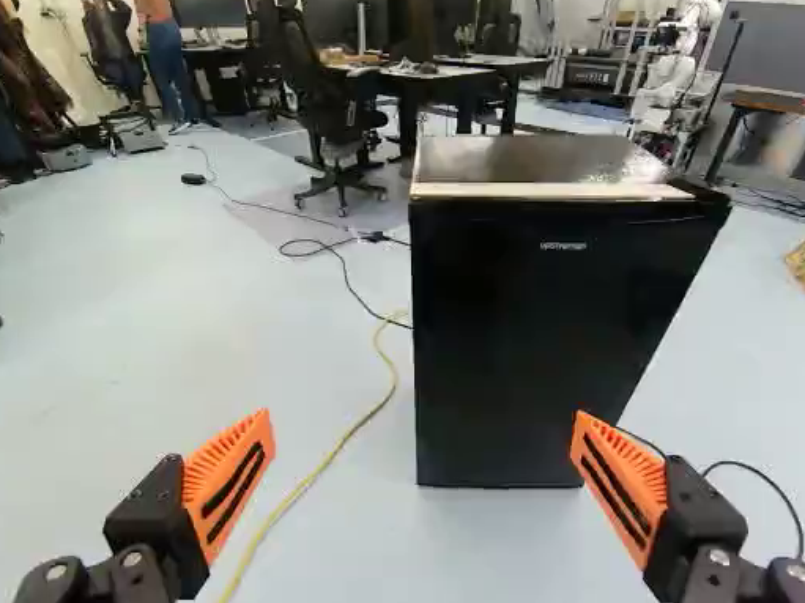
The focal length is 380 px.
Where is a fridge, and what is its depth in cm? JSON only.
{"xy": [558, 344], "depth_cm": 68.5}
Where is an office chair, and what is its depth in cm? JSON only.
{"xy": [331, 128], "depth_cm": 205.5}
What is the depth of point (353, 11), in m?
2.28
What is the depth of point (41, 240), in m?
2.31
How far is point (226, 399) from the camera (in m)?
1.28
